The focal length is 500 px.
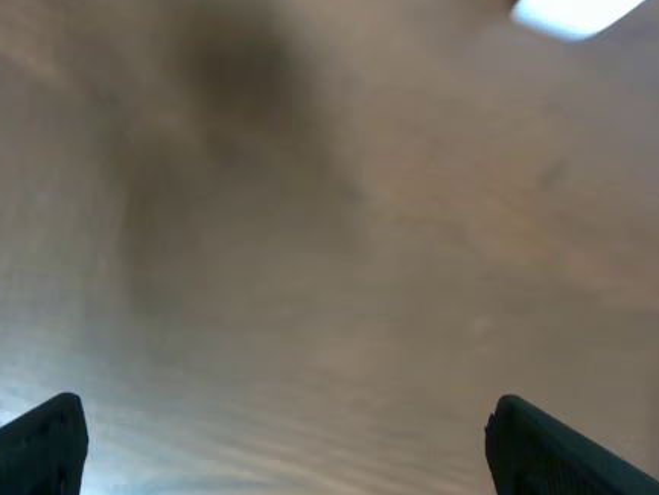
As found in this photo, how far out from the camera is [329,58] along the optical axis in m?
0.34

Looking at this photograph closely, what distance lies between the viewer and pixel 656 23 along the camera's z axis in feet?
1.62

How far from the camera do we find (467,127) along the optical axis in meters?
0.38

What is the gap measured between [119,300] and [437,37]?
29.5 cm

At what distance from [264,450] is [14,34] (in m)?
0.27

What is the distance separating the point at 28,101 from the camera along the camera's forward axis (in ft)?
0.83

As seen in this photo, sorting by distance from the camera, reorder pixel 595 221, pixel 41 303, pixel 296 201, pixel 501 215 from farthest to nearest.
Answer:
pixel 595 221 > pixel 501 215 > pixel 296 201 > pixel 41 303

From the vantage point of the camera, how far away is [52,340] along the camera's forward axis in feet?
0.80

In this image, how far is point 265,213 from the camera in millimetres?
304

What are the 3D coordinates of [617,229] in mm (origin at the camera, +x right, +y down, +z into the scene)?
(239, -15, 434)

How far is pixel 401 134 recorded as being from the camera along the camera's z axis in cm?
35.4

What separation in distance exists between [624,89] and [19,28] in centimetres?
47.9

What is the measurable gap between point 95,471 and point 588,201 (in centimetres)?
40.8

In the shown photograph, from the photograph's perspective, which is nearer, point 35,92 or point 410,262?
point 35,92

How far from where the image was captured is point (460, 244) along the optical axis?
0.36 meters

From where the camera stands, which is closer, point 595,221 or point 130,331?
point 130,331

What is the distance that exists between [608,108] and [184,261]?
0.39 m

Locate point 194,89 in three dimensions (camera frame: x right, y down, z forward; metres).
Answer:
(-0.082, -0.096, 0.294)

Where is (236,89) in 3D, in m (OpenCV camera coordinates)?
(-0.058, -0.099, 0.305)

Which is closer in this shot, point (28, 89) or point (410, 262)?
point (28, 89)

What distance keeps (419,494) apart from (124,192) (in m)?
0.26

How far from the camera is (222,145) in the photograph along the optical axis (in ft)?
0.97

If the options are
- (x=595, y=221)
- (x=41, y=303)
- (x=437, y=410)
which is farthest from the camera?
(x=595, y=221)
